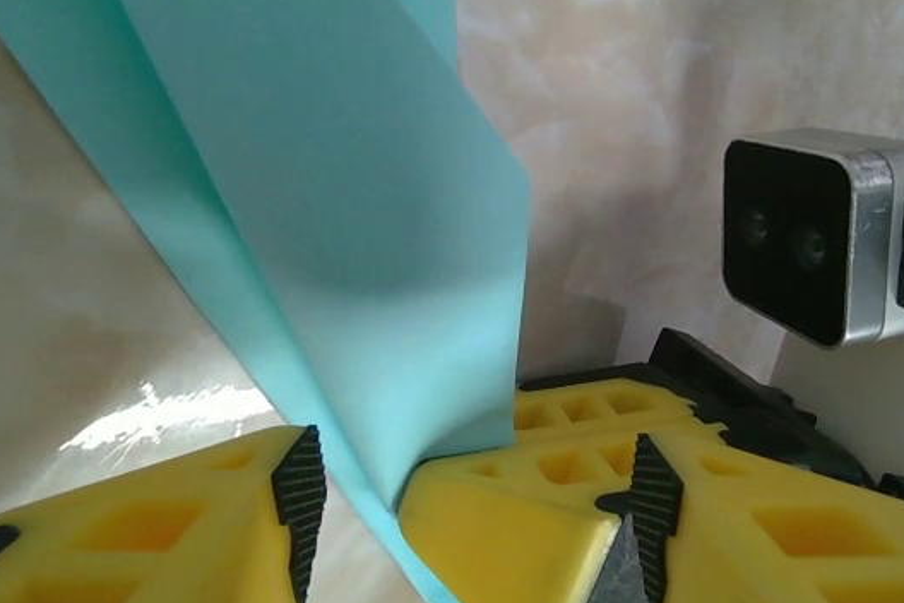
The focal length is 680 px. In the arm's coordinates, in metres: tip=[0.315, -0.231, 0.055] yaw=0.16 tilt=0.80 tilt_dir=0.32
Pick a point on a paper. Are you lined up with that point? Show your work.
Paper: at (331, 143)
Spot straight below the gripper: (343, 370)
Gap right in the image ≈ -0.002 m
Gap up in the image ≈ 0.041 m
Image right, in the arm's axes = (cos(yaw), sin(yaw)) = (cos(0.16), sin(0.16)) = (0.987, 0.159)
Image up, in the arm's axes = (-sin(yaw), cos(yaw)) = (-0.159, 0.987)
Move = gap right * image right + gap up * image up = -0.002 * (0.987, 0.159) + 0.041 * (-0.159, 0.987) = (-0.008, 0.040) m
New position = tip + move = (0.315, -0.231) + (-0.008, 0.040) = (0.307, -0.191) m
Length of the move = sqrt((-0.008)^2 + 0.040^2) = 0.041 m
Lined up (within 0.02 m)? 0.041 >= 0.02, so no
